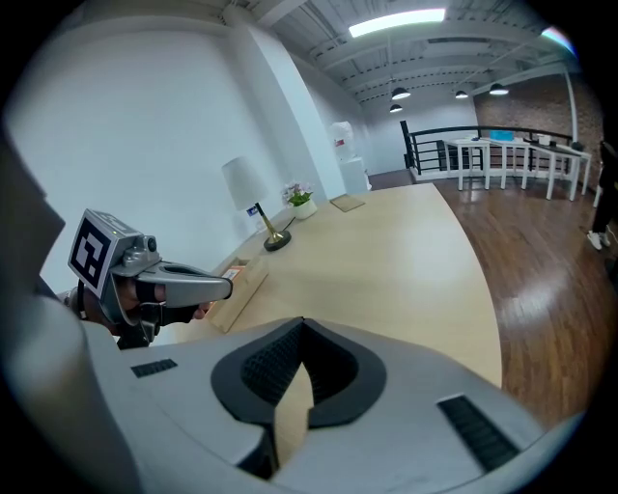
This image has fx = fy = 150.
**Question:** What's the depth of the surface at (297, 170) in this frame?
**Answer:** approximately 110 centimetres

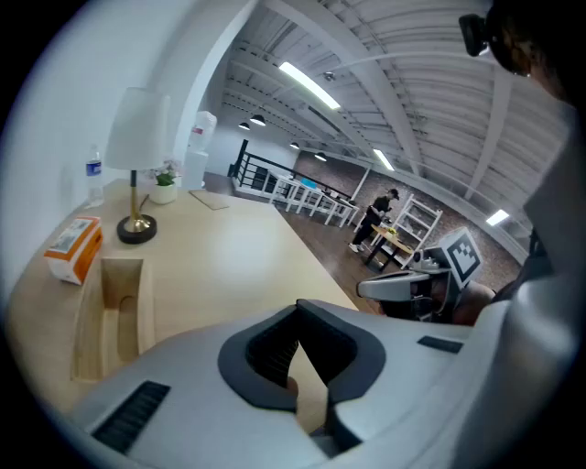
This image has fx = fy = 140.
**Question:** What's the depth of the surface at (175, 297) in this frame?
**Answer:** approximately 22 centimetres

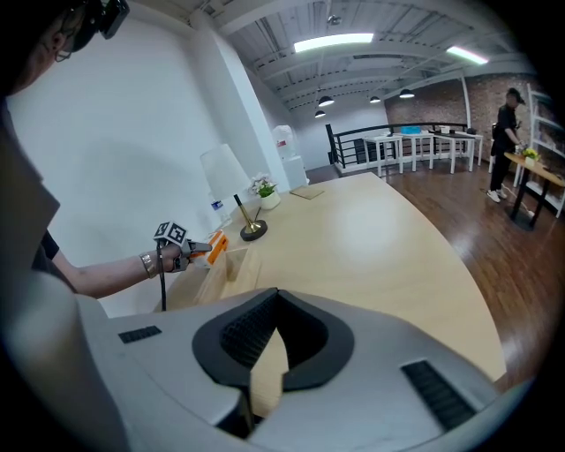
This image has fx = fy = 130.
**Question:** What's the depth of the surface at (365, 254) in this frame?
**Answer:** approximately 31 centimetres

